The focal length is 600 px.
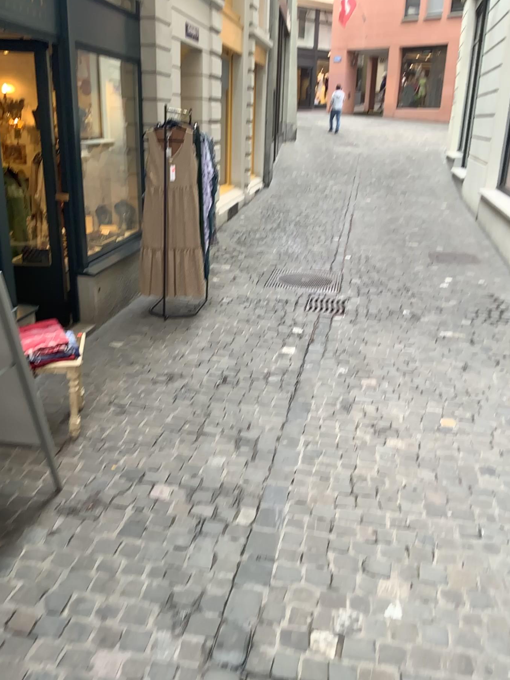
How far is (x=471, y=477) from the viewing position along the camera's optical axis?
2.95m

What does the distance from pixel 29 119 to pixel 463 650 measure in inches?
158

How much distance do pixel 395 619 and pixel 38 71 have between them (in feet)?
13.7

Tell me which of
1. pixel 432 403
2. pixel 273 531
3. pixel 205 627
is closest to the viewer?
pixel 205 627

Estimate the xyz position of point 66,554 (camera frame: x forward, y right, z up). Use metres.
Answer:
(2.35, -0.73, -0.82)

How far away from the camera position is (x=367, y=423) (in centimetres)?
351

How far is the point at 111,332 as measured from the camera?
485 cm

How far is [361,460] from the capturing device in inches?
121

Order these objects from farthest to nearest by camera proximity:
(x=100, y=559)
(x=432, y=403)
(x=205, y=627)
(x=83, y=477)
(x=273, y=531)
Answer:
1. (x=432, y=403)
2. (x=83, y=477)
3. (x=273, y=531)
4. (x=100, y=559)
5. (x=205, y=627)

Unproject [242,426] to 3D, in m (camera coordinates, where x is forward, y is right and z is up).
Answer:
(3.42, -0.07, -0.49)

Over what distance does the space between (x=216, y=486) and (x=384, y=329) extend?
8.02 ft

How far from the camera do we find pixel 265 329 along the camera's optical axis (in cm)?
478

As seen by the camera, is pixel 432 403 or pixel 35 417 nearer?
pixel 35 417

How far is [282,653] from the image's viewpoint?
75.9 inches

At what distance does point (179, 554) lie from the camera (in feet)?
7.82

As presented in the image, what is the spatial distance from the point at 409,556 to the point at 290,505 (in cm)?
56

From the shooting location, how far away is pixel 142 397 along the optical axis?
12.3ft

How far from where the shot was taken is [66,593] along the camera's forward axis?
2164 millimetres

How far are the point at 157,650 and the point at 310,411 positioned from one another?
1887 millimetres

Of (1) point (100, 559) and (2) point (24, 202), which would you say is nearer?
(1) point (100, 559)

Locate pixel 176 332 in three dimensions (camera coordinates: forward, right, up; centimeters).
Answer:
(477, -61, 6)

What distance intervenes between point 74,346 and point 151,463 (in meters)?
0.73
